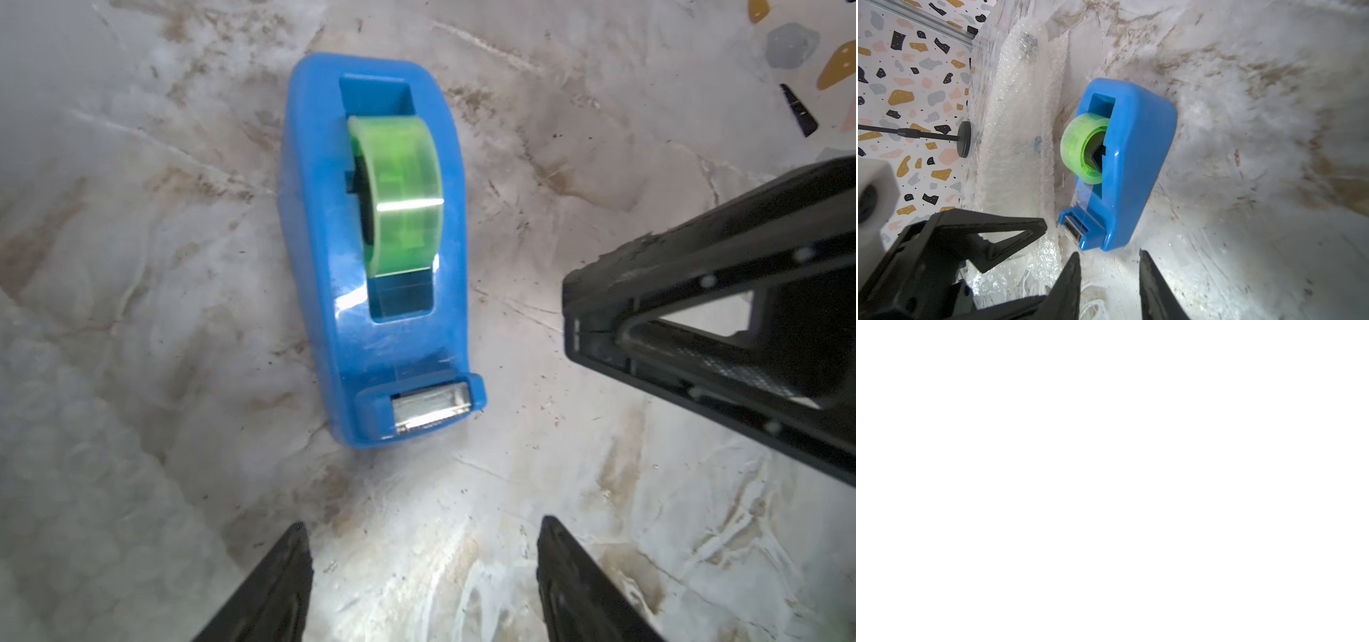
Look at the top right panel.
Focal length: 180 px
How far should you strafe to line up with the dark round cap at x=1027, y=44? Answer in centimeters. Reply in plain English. To line the gripper up with the dark round cap at x=1027, y=44, it needs to move 10.2 cm to the left.
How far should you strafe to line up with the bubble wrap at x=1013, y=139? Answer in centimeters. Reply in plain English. To line the gripper up with the bubble wrap at x=1013, y=139, it needs to move 11.7 cm to the left.
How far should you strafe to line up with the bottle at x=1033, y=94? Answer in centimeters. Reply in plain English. To line the gripper up with the bottle at x=1033, y=94, it needs to move 9.6 cm to the left.
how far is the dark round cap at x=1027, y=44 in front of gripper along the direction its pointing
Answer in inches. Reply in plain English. Projected onto the approach axis, the distance from the fingertips to the dark round cap at x=1027, y=44 comes to 7.4 in.
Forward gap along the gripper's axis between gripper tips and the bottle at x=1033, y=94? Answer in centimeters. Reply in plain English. Depth-wise, along the approach, the bottle at x=1033, y=94 lies in front of the fingers by 16.7 cm.
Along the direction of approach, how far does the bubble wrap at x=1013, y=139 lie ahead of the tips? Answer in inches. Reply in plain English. Projected onto the approach axis, the distance from the fingertips to the bubble wrap at x=1013, y=139 comes to 5.4 in.
